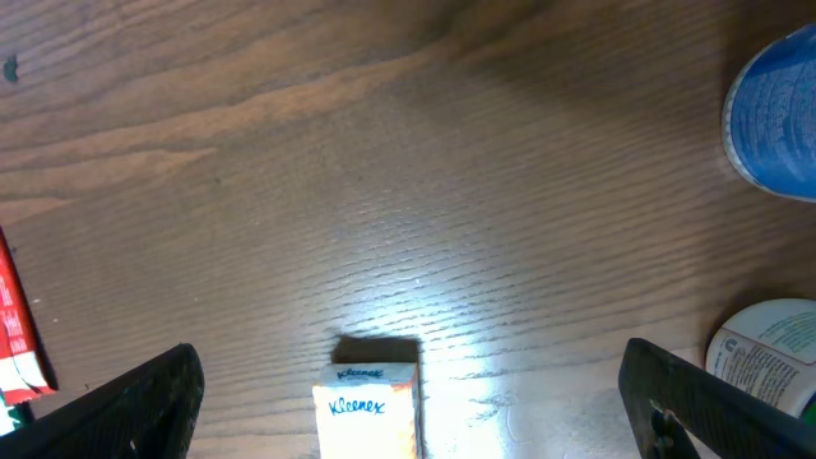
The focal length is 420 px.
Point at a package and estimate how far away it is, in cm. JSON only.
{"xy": [366, 393], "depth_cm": 20.9}
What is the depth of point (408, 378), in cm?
21.2
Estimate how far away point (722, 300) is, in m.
0.20
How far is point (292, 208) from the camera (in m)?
0.23
